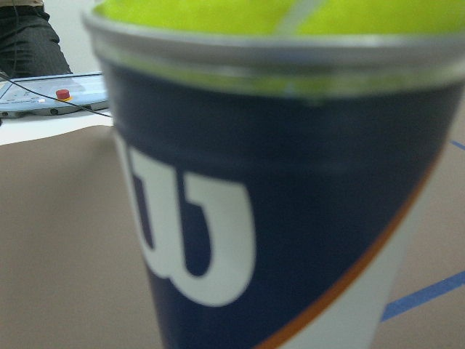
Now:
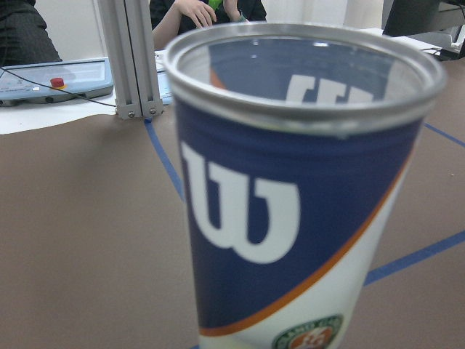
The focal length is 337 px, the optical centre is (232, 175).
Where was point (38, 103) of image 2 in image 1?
[43, 115]
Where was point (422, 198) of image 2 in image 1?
[441, 220]
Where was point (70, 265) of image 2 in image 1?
[44, 289]
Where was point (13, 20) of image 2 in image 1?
[26, 34]
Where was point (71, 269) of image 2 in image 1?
[45, 294]
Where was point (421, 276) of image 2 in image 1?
[441, 313]
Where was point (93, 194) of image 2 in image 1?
[79, 210]
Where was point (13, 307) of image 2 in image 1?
out of view
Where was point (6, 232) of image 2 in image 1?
out of view
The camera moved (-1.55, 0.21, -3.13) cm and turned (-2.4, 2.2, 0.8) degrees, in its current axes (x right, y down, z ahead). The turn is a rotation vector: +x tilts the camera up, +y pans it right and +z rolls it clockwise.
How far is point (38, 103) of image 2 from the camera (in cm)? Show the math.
Match in image 1: (43, 115)
Lens distortion: small
Without the rotation = (43, 115) rotated by (2.4, -2.2, -0.8) degrees = (23, 102)
Parallax in x = 23 - 38 = -15 px
Pixels from centre = 23 - 232 = -209 px
Depth = (focal length × move right - pixels from centre × move ahead) / parallax = (337 × (-1.55) - (-209) × (-3.13)) / (-15) = (-522.35 - 654.17) / (-15) = -1176.52 / (-15) = 78.4 cm
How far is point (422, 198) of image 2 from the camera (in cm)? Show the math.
Match in image 1: (441, 220)
Lens distortion: small
Without the rotation = (441, 220) rotated by (2.4, -2.2, -0.8) degrees = (423, 202)
Parallax in y = 202 - 198 = 4 px, too small to triangulate
Depth by eye ≈ 37.3 cm
